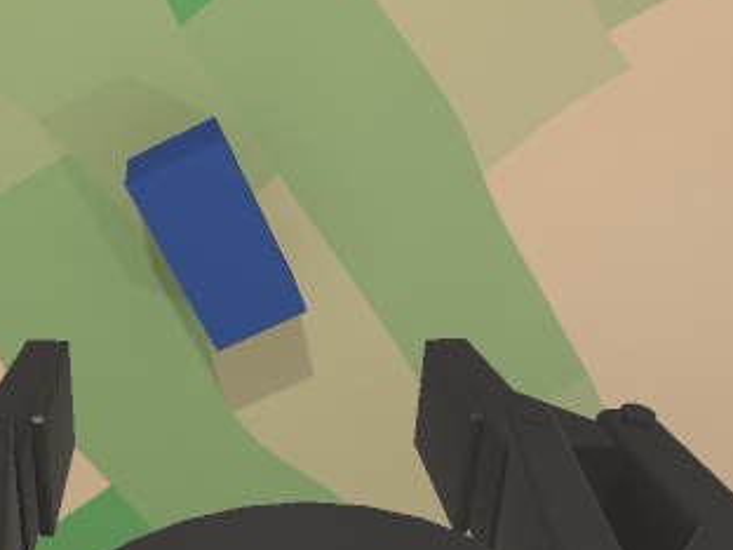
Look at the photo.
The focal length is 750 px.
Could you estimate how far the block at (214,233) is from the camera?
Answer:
8.7 in, roughly.
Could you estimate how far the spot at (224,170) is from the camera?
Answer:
8.4 in, roughly.
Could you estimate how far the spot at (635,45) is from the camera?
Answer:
10.3 in, roughly.
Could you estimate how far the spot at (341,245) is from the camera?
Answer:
10.4 in, roughly.
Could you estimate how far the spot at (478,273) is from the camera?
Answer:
11.2 in, roughly.
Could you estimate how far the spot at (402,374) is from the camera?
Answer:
11.6 in, roughly.
